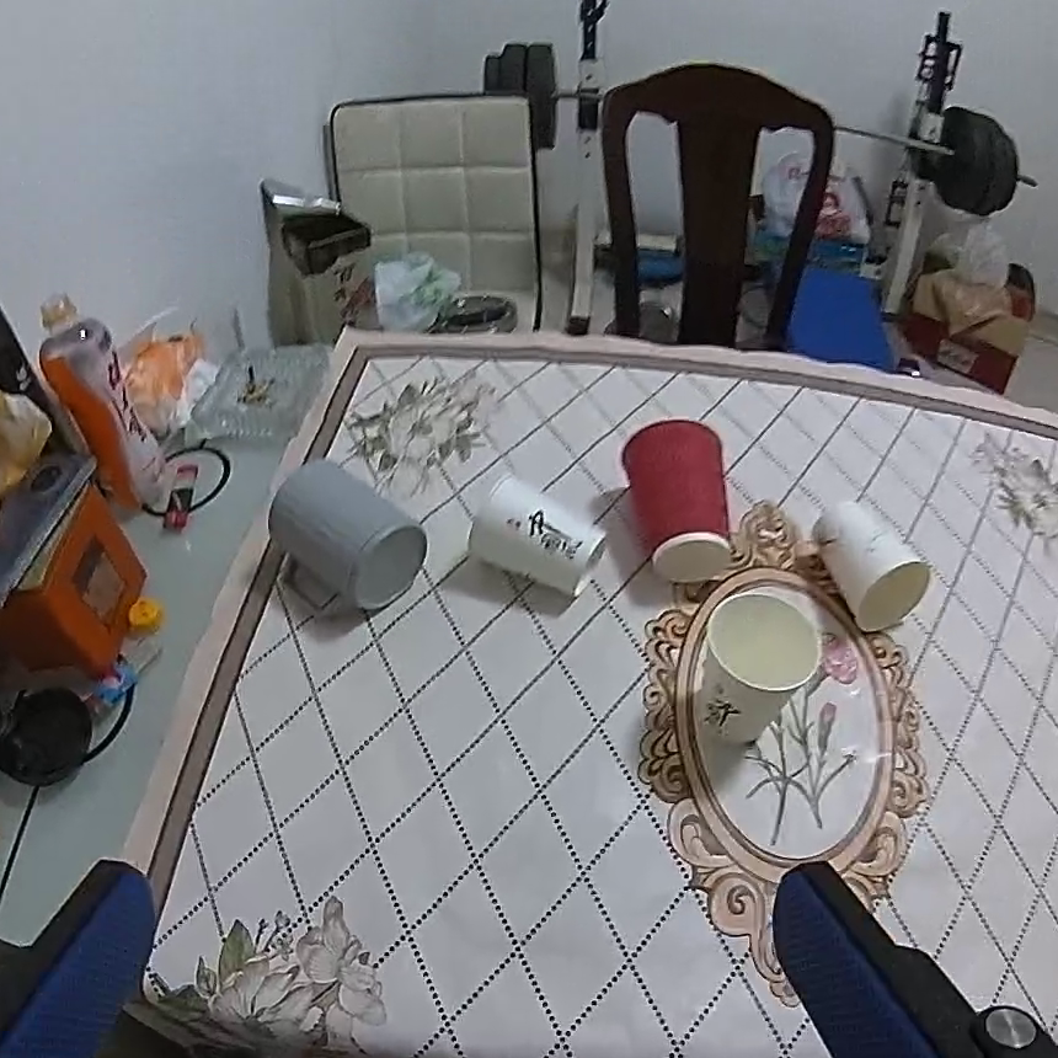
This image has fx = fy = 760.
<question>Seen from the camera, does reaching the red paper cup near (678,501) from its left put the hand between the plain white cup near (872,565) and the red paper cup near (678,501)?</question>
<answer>no</answer>
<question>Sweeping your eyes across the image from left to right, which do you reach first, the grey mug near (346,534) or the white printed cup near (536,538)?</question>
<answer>the grey mug</answer>
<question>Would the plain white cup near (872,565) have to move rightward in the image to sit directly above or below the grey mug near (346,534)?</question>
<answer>no</answer>
